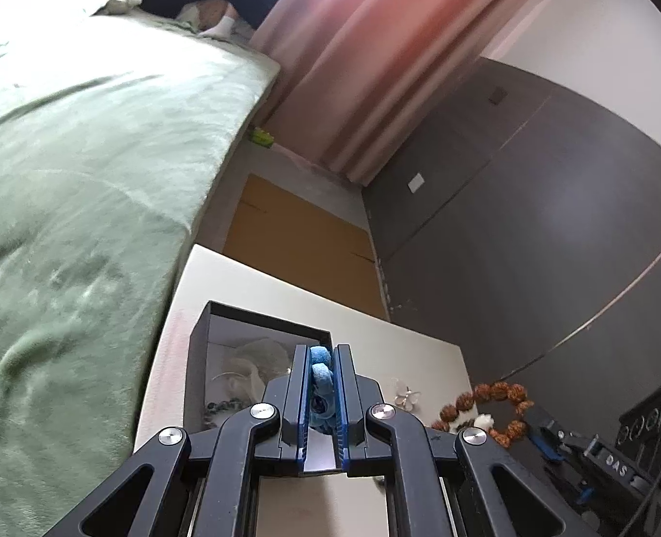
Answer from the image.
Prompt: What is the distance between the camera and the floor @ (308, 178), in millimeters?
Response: 1529 mm

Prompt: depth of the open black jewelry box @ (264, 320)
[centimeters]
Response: 21.2 cm

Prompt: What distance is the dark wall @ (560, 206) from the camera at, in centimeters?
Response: 67.4 cm

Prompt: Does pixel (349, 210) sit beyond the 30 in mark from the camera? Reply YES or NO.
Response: YES

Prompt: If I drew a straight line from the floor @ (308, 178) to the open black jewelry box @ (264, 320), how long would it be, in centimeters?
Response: 141.4 cm

